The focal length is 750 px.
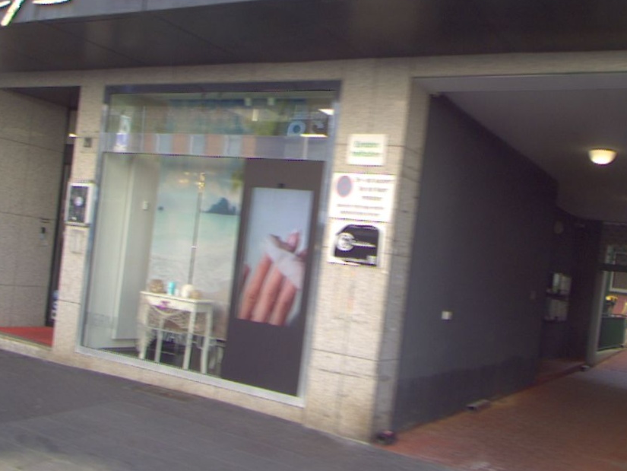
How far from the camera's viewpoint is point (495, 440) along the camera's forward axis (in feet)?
23.2

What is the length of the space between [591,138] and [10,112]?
6.77m

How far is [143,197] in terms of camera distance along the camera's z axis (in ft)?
28.3

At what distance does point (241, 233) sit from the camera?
7.04 metres

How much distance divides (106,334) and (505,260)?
485 centimetres

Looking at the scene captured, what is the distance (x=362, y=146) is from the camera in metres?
6.45

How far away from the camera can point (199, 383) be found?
714 cm

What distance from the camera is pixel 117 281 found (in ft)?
27.8

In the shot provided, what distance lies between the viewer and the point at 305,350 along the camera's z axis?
21.5 ft

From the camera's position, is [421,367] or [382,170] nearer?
[382,170]

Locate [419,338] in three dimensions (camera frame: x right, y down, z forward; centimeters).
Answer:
(99, 93, 695)

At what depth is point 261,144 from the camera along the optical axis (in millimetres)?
7012

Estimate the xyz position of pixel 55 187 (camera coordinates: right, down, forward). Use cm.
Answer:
(-342, -61, 994)

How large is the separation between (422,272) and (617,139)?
263cm

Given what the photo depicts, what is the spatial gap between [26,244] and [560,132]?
6.57 metres

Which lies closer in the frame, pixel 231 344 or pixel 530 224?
pixel 231 344

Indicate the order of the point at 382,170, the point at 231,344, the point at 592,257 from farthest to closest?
the point at 592,257 > the point at 231,344 > the point at 382,170

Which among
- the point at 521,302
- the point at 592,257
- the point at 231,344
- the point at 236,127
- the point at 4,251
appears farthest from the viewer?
the point at 592,257

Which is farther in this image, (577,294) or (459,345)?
(577,294)

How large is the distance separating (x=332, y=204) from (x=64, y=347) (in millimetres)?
3579

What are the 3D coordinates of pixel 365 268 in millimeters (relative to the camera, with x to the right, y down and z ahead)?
(439, 277, 6329)

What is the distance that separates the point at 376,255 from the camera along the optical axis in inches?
247

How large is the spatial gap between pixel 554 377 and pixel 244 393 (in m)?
7.17
